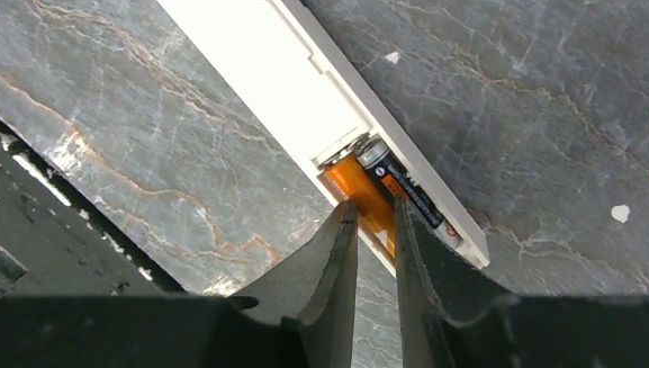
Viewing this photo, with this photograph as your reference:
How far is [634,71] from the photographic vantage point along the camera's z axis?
14.5 centimetres

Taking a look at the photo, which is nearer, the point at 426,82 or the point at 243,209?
the point at 426,82

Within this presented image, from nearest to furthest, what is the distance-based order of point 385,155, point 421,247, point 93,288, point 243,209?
1. point 421,247
2. point 385,155
3. point 243,209
4. point 93,288

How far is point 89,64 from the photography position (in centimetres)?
17.7

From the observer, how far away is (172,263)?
203 millimetres

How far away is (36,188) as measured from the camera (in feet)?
0.652

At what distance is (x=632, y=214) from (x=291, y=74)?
129 mm

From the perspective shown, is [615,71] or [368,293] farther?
[368,293]

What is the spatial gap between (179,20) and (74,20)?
0.054m

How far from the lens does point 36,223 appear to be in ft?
0.672

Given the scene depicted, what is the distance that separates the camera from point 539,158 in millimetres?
161

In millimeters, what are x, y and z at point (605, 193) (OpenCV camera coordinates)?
(99, 3, 162)

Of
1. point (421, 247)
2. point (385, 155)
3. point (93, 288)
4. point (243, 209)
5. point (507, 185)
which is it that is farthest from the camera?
point (93, 288)

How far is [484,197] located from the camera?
0.558 ft

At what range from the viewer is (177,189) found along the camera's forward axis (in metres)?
0.190

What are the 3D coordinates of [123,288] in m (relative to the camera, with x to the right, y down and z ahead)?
(-0.081, 0.042, 0.210)

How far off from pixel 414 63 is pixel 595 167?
73 millimetres

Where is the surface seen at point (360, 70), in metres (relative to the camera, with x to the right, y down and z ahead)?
(0.012, -0.038, 0.161)

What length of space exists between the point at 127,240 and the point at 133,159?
1.39 inches

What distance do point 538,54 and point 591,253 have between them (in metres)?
0.077

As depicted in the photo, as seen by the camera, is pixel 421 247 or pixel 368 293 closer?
pixel 421 247

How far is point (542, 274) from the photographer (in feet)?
0.582

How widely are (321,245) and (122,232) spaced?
12.5 centimetres
